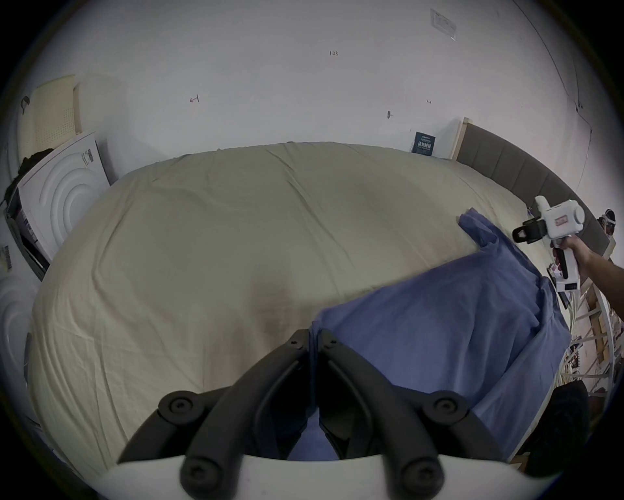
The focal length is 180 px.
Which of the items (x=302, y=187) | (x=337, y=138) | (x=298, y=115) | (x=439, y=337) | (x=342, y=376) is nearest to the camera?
(x=342, y=376)

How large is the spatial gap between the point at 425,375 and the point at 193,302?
265mm

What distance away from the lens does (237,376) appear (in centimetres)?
13.9

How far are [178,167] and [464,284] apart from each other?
85.1 centimetres

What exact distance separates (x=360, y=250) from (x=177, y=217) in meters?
0.34

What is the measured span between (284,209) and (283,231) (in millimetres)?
61

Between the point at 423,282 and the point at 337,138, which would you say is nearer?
the point at 423,282

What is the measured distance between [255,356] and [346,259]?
166 millimetres

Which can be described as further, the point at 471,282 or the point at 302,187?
the point at 302,187

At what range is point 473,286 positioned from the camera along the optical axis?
19.2 cm

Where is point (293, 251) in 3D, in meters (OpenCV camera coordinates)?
(-0.026, 0.001, 0.255)

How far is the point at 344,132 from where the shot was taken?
32.16 inches

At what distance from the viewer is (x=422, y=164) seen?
2.178 ft

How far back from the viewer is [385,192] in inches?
15.97

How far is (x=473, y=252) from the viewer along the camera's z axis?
0.28m

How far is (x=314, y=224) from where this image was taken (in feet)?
0.98

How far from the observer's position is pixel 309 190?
1.261ft

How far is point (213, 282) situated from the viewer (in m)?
0.21

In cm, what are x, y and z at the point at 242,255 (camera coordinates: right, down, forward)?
(-9.6, 0.7, 24.3)

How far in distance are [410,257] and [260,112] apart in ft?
2.83

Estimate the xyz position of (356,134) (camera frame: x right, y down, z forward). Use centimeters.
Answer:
(23.5, -61.1, 83.3)

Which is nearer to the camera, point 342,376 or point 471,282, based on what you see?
point 342,376

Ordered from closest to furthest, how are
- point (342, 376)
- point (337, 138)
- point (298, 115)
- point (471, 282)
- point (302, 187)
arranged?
point (342, 376) < point (471, 282) < point (302, 187) < point (298, 115) < point (337, 138)
